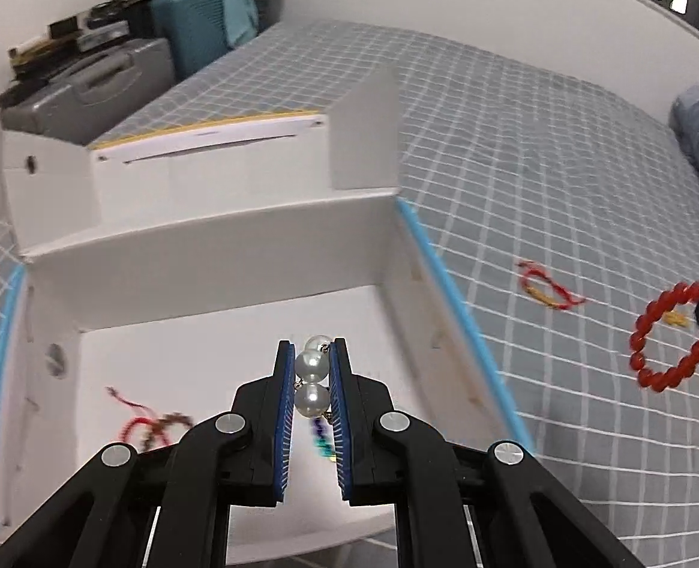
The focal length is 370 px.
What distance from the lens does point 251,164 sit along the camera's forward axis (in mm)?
471

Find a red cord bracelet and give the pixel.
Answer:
(145,422)

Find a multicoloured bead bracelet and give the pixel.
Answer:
(322, 440)

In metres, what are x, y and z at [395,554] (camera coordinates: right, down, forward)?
(0.042, 0.210, 0.230)

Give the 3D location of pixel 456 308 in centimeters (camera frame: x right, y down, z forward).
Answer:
(7.2, 1.7, 24.1)

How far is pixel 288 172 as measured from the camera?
488mm

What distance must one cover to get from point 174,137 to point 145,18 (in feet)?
2.179

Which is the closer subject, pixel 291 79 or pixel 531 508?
pixel 531 508

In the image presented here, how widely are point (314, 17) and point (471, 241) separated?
42.49 inches

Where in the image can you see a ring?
(666, 334)

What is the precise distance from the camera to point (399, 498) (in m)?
0.064

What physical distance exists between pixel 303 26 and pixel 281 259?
3.445ft

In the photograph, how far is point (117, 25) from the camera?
2.012 feet

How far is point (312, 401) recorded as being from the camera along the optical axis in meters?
0.110

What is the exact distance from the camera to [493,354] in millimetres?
348

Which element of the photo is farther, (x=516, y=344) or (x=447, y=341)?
(x=516, y=344)

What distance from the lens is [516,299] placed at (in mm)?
400

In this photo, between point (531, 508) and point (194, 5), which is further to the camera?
point (194, 5)

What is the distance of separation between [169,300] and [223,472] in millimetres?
291

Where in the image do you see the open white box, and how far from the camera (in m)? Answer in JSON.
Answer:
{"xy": [223, 256], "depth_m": 0.297}

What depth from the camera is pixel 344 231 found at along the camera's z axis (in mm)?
315
